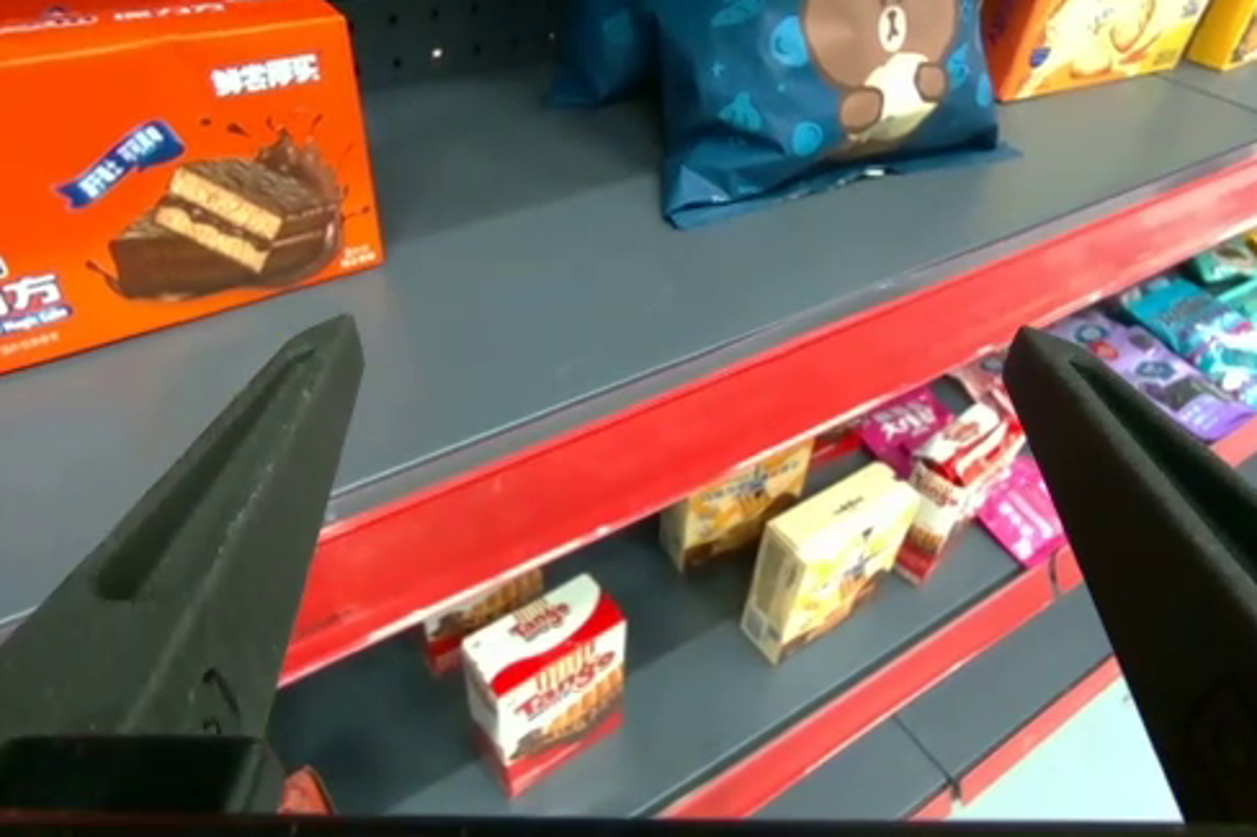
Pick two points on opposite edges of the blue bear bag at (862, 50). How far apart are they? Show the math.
Physical size: about 15.4 cm
Opposite edges: (661, 69), (979, 39)
Size in the image = sqrt((979 - 661)^2 + (69 - 39)^2) = 319 px
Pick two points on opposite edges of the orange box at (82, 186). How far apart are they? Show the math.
Physical size: about 11.0 cm
Opposite edges: (60, 17), (103, 342)
Size in the image = sqrt((103 - 60)^2 + (342 - 17)^2) = 328 px
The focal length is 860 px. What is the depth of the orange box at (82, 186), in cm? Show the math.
Depth = focal length * physical size / size in the image = 860 * 11.0 / 328 = 28.8 cm
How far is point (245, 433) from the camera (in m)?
0.098
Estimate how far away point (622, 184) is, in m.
0.425
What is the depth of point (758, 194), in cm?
41.1
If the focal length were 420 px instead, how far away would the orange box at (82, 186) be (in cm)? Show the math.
Depth = focal length * physical size / size in the image = 420 * 11.0 / 328 = 14.1 cm
